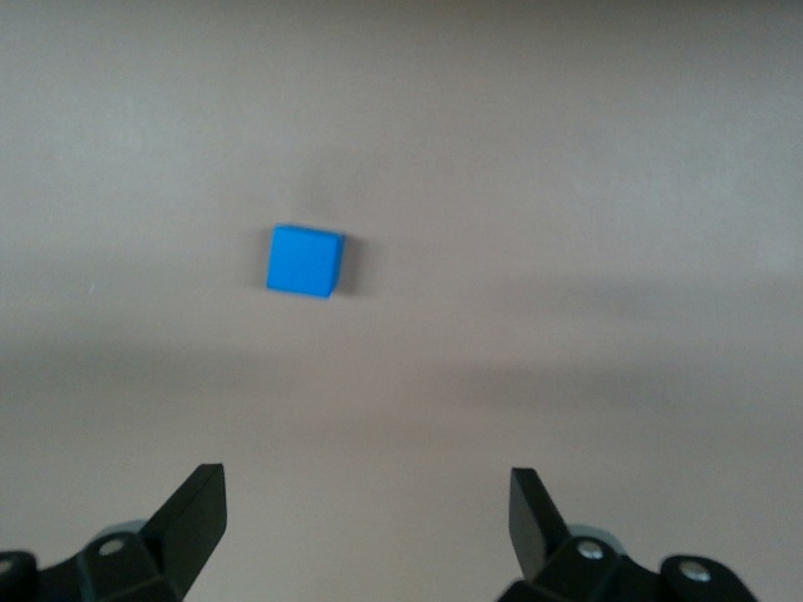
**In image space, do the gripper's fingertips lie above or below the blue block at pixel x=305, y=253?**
below

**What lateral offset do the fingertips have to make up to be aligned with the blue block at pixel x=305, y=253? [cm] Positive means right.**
-6.1

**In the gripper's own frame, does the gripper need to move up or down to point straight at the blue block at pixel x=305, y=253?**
up

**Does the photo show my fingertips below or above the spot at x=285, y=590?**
above

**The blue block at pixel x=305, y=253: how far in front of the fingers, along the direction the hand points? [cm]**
20.9

